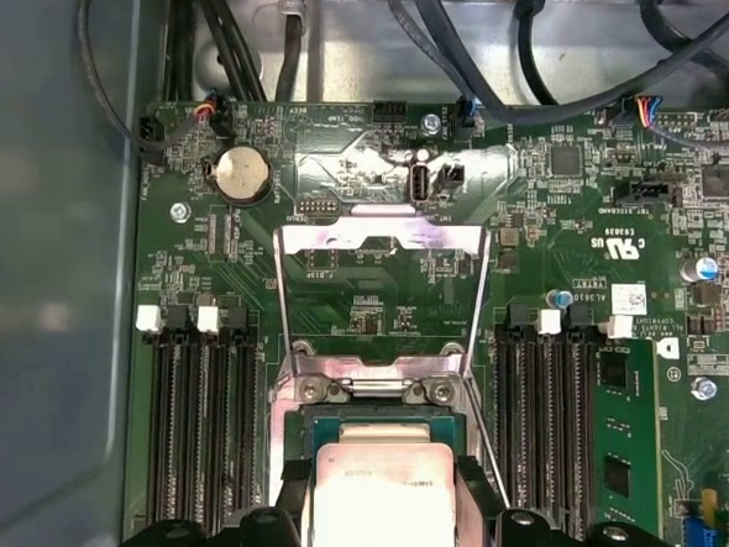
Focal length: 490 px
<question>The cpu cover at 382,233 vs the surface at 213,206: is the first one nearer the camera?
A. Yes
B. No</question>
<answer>A.</answer>
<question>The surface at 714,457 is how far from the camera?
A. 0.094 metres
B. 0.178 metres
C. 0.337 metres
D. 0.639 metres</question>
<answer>B.</answer>
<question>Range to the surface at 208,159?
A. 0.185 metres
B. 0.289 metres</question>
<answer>A.</answer>
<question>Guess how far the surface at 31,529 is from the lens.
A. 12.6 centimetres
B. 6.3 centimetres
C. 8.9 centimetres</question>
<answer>A.</answer>
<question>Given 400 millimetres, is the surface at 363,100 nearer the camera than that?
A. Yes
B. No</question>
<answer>A.</answer>
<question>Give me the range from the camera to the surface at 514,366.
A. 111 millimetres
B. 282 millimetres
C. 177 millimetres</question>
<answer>C.</answer>
